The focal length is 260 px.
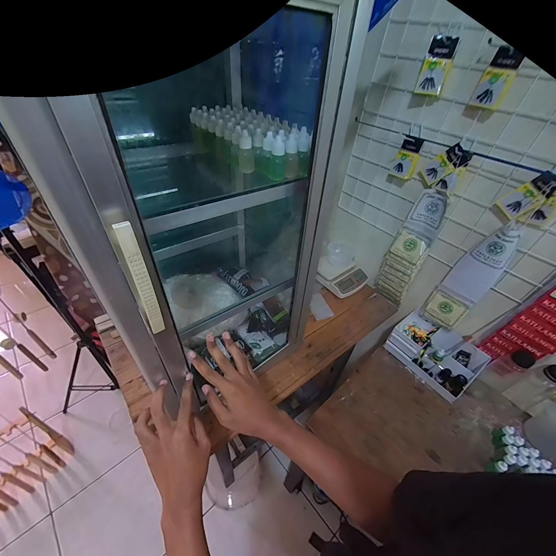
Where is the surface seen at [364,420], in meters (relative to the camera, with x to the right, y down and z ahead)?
(0.224, 0.368, 0.669)

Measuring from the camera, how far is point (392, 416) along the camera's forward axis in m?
0.684

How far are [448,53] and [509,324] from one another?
0.619 metres

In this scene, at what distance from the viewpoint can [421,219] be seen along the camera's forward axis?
2.308 feet

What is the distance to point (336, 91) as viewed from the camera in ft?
1.028

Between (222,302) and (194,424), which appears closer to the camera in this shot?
(194,424)

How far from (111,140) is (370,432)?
0.759m

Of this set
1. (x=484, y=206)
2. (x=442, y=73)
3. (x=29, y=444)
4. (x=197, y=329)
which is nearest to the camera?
(x=197, y=329)

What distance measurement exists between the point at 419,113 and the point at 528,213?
32.2cm

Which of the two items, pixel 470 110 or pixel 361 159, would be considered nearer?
pixel 470 110

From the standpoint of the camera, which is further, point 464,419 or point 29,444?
point 29,444

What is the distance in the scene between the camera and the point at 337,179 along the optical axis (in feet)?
2.757

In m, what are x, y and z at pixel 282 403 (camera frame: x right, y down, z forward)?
(0.017, 0.496, 1.021)

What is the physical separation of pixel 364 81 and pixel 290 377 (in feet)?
2.560

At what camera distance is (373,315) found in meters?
0.819

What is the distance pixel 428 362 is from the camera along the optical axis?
0.773 metres

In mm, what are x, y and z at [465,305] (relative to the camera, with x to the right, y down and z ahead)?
(507, 73, 703)

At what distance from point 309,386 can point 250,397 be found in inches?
33.35

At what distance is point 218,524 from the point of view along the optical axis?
3.288ft

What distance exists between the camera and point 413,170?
0.663 meters

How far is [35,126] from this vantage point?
0.176 m

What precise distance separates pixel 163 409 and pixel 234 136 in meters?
0.408

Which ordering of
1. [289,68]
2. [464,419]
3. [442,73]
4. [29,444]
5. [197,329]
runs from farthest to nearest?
1. [29,444]
2. [289,68]
3. [464,419]
4. [442,73]
5. [197,329]
